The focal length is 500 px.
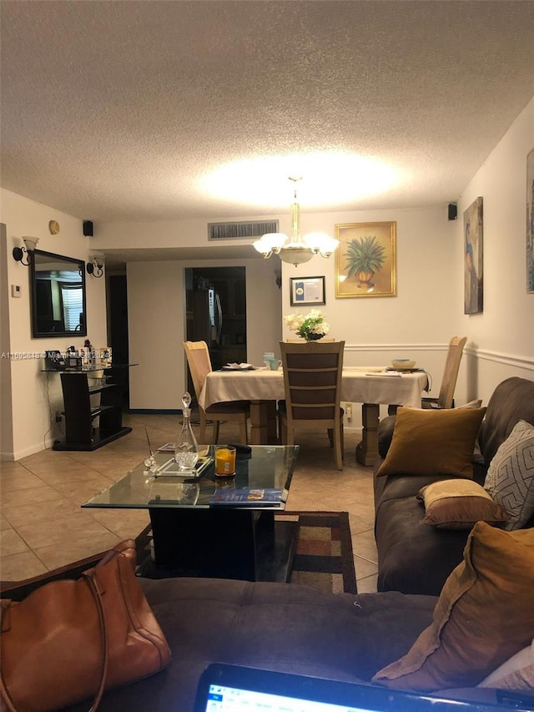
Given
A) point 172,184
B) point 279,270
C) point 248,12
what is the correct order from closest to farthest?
point 248,12 < point 172,184 < point 279,270

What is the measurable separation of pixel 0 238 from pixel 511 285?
4.16m

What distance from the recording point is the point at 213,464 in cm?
251

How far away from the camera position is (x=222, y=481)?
2246mm

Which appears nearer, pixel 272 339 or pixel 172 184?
pixel 172 184

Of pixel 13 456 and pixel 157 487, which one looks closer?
pixel 157 487

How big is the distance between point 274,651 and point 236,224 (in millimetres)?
5027

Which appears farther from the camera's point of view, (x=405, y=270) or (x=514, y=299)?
(x=405, y=270)

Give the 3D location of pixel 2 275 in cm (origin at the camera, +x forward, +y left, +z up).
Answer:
(438, 233, 71)

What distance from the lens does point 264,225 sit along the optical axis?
18.2ft

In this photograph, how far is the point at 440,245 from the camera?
5.32 metres

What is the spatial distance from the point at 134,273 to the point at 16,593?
6.07 m

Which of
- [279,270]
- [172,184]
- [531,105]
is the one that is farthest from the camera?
[279,270]

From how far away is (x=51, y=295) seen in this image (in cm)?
501

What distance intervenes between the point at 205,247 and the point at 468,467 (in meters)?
4.25

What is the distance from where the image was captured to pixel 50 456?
15.0 ft

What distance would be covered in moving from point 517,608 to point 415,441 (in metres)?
1.58

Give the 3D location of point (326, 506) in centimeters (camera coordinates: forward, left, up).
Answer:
(316, -38, -96)

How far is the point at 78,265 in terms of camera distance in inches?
218

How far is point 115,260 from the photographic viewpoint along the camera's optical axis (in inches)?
263

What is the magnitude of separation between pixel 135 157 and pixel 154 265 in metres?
3.15

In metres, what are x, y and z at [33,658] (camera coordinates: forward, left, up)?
(0.77, 0.36, -0.47)

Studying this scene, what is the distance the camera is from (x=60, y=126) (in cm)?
311
